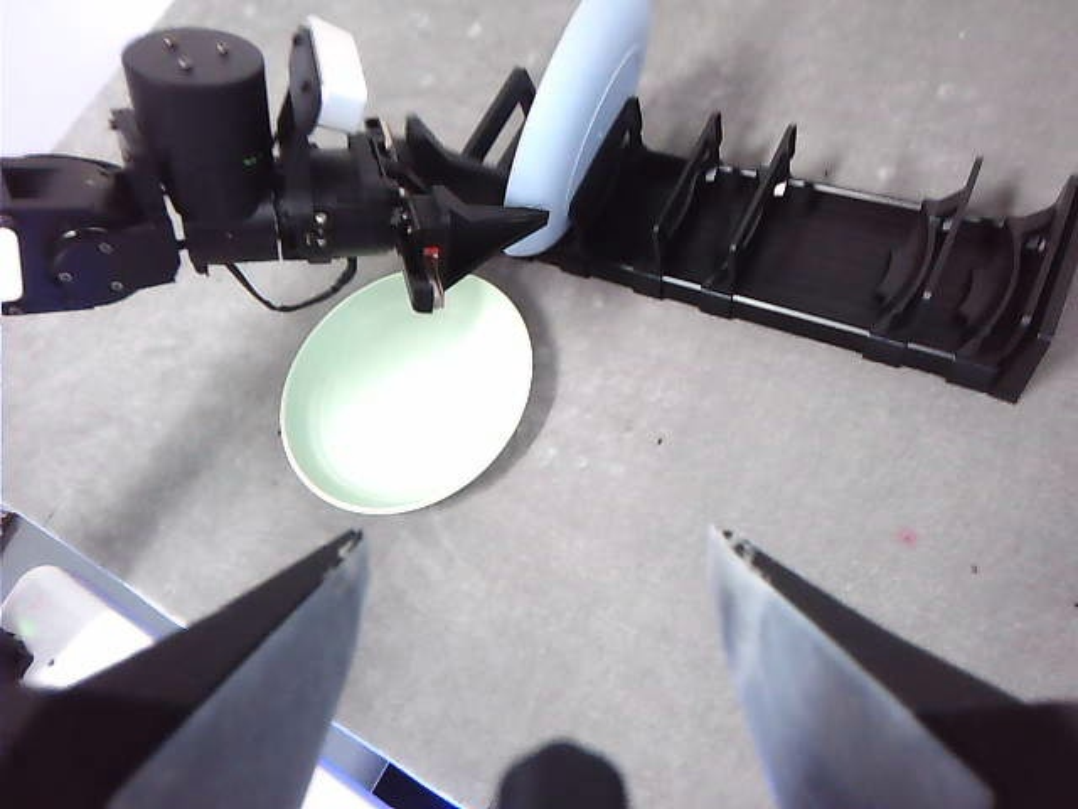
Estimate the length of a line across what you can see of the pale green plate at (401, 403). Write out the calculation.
True size ≈ 19.1 cm
Edges: (284, 392), (528, 397)
Size in pixels = √((528 − 284)² + (397 − 392)²) = 244 px
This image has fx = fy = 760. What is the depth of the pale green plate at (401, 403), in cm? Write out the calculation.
Distance from the camera = focal length × true size ÷ size in pixels = 760 × 19.1 ÷ 244 = 59.5 cm
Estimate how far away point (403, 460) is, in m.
0.56
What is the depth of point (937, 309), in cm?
48.7
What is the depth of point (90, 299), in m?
0.38
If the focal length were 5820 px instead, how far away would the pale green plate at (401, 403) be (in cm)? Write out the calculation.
Distance from the camera = focal length × true size ÷ size in pixels = 5820 × 19.1 ÷ 244 = 455.6 cm
